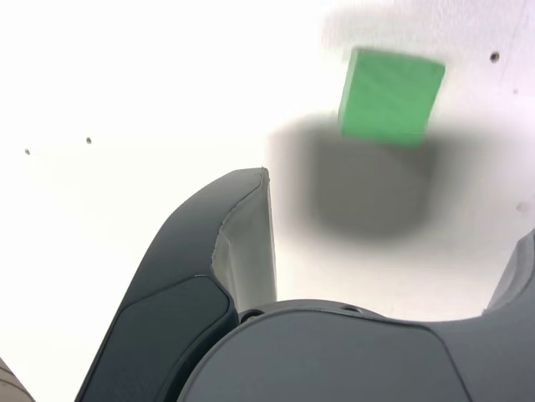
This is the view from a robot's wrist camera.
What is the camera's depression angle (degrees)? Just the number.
60

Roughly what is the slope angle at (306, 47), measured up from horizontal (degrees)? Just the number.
0

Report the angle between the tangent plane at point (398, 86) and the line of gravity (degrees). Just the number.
87

